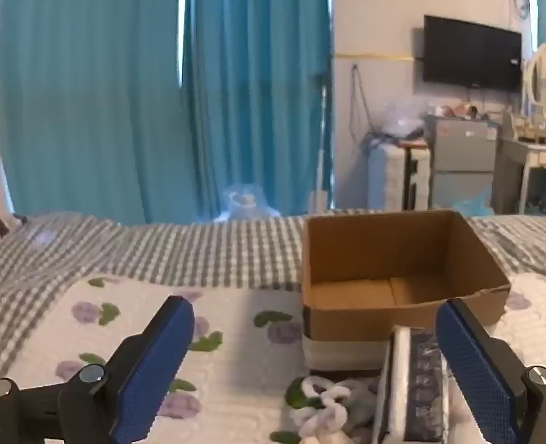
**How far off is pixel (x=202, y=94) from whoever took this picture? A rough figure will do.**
roughly 7 ft

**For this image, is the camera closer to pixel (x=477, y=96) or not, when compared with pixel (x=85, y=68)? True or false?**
false

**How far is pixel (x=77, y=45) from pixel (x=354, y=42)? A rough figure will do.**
roughly 5 ft

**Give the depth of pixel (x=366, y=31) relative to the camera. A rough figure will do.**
roughly 6 ft

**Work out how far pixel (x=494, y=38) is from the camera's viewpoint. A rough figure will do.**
roughly 6 ft

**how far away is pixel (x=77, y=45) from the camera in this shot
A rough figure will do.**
roughly 3 ft

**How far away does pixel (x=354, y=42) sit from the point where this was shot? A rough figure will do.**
roughly 6 ft

